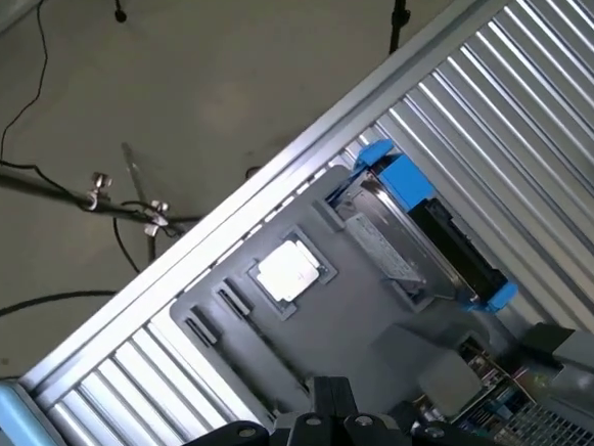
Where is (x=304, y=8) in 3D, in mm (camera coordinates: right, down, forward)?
(23, -698, 1325)

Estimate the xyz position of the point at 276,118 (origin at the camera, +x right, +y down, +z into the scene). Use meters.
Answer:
(-0.064, -0.329, 1.275)

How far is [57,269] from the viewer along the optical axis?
1.195m

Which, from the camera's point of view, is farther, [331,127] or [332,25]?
[332,25]

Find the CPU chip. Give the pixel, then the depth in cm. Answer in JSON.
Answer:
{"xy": [286, 271], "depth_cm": 34.7}

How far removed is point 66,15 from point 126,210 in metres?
0.997

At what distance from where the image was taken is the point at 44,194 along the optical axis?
0.421 metres

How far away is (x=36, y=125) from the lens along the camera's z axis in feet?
4.092

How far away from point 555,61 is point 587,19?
0.056 meters

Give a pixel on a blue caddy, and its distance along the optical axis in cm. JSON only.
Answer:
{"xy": [425, 226], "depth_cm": 21.8}

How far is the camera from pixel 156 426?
0.351 metres

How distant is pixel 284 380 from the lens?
13.73 inches

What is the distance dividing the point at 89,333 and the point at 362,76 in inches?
46.09

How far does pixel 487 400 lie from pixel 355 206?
0.726 feet

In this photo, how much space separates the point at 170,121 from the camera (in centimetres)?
126.3

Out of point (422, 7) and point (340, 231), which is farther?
point (422, 7)

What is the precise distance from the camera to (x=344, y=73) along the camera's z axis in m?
1.298

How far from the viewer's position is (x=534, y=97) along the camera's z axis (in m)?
0.397

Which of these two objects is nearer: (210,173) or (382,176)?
(382,176)
